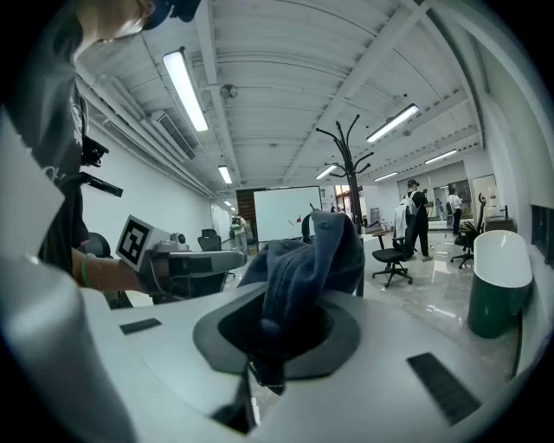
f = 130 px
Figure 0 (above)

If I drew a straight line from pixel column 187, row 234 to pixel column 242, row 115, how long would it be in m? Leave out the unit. 3.33
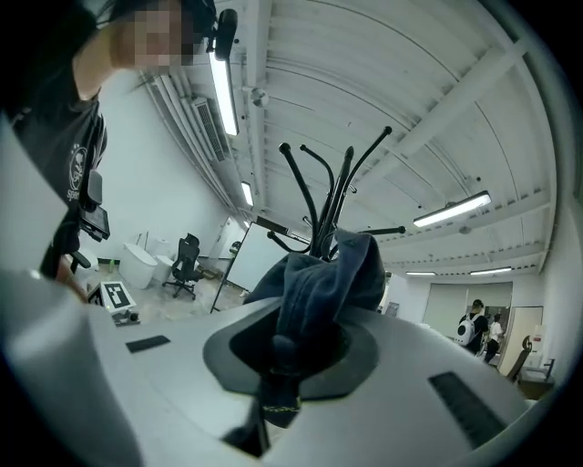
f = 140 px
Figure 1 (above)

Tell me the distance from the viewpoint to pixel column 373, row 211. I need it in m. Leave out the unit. 2.60
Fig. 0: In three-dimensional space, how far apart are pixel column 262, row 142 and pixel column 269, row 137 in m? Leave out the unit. 0.22
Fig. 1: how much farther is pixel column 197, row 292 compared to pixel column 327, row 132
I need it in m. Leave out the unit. 1.09
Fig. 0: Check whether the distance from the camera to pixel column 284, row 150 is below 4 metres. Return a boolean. true
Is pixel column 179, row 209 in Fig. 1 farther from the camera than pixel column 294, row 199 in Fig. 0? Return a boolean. true
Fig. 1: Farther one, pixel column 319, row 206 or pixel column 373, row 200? pixel column 319, row 206
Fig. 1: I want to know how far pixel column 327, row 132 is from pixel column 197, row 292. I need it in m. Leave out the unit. 3.84
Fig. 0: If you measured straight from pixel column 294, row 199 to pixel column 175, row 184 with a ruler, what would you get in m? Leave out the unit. 3.11
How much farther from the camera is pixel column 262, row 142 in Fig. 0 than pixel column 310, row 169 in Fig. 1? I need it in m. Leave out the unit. 0.43
